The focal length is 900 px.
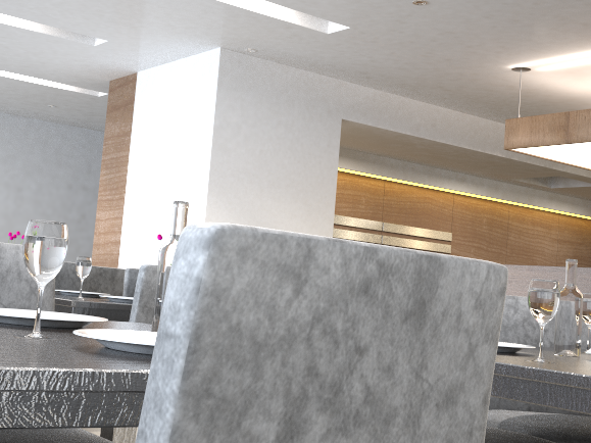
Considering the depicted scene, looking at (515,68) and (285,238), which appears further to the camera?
(515,68)

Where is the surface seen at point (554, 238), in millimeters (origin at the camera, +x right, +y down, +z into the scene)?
(3184, 204, 11398)

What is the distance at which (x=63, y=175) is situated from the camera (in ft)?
35.3

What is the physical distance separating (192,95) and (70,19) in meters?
1.14

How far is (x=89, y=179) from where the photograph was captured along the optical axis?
36.0 ft

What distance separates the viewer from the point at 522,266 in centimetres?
568

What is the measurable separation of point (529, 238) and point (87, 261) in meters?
8.85

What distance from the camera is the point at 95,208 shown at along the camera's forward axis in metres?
11.0

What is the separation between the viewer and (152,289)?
261cm

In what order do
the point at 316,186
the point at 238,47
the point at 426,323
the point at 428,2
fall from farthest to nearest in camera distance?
the point at 316,186, the point at 238,47, the point at 428,2, the point at 426,323

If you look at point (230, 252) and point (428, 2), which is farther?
point (428, 2)

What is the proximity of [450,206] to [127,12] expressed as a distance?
17.2 ft

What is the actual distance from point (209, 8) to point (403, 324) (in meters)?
5.28

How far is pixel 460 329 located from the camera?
835mm

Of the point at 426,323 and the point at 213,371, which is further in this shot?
the point at 426,323

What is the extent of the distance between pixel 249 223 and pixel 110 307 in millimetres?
4157

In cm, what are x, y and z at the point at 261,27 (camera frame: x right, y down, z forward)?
(-23, -133, 615)

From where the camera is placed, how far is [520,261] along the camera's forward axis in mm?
10977

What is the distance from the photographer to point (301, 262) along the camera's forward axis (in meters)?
0.69

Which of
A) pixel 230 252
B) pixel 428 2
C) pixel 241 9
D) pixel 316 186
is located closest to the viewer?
pixel 230 252

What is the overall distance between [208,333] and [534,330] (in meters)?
2.03

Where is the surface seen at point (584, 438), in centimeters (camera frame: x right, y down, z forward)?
(65, 49, 209)

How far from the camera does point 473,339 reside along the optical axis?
850 mm
